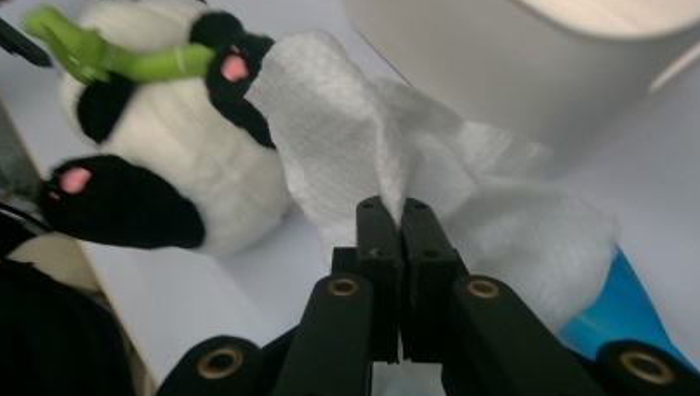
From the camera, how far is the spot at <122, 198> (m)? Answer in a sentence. From the viewpoint of this photo, the spot at <122, 198> is 0.190 m away.
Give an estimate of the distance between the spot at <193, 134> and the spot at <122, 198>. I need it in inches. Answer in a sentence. In the real scene, the spot at <193, 134> and the spot at <122, 198> are separated by 2.0 in, point to point.
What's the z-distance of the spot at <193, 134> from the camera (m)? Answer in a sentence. From the viewpoint of this photo, the spot at <193, 134> is 0.214 m away.
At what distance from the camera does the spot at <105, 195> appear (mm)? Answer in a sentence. From the viewpoint of this photo, the spot at <105, 195> is 185 mm away.
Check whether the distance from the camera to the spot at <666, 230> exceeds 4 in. yes
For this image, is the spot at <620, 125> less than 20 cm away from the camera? no
